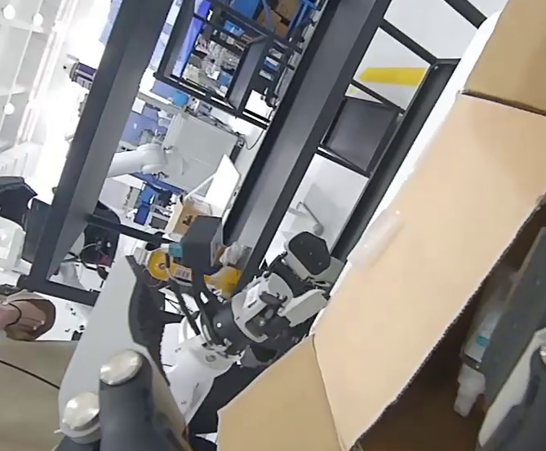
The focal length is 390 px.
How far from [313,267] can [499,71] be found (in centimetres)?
31.5

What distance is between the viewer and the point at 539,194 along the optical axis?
0.169 metres

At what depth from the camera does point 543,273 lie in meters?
0.080

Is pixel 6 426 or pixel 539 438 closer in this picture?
pixel 539 438

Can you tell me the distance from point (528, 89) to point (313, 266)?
32.9 centimetres

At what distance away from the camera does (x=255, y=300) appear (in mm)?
437

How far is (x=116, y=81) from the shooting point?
628mm

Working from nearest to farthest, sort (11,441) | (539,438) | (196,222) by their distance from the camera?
(539,438)
(196,222)
(11,441)

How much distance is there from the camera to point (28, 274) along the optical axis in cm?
70.5

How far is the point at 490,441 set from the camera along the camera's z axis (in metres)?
0.062

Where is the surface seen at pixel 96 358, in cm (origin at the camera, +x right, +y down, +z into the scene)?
(-3.8, 2.9, 9.3)

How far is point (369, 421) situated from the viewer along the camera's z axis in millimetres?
239

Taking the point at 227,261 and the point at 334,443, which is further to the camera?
the point at 227,261

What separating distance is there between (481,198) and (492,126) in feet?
0.156

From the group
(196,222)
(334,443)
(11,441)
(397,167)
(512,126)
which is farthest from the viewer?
(397,167)

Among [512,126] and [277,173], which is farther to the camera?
[277,173]

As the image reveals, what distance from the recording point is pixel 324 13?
0.885m

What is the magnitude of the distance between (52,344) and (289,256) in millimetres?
644

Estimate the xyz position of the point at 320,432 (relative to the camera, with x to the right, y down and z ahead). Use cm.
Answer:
(3.2, 14.8, 28.0)

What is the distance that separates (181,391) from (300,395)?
7.92 inches

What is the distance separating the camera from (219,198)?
71.00 inches

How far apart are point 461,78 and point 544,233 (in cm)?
53.1

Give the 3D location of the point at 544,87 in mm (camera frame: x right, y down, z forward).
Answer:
(141, -71, 182)
